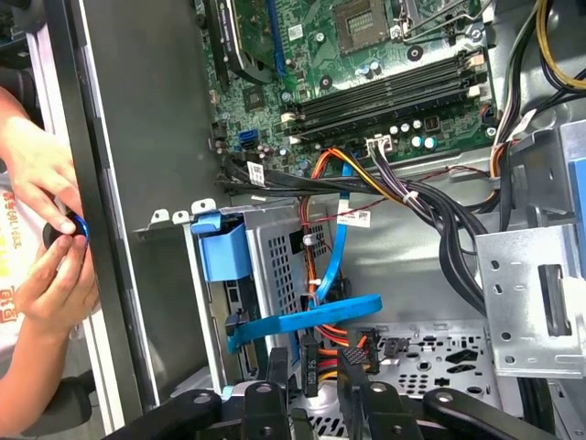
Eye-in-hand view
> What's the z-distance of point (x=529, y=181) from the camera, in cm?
About 19.8 centimetres
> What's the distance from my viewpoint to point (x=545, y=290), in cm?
About 14.1 centimetres
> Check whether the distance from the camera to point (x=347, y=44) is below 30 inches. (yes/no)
Yes
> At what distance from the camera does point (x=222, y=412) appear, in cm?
About 10.9 centimetres
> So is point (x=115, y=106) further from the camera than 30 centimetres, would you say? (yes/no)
No
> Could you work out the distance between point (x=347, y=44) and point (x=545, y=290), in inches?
About 9.7 inches
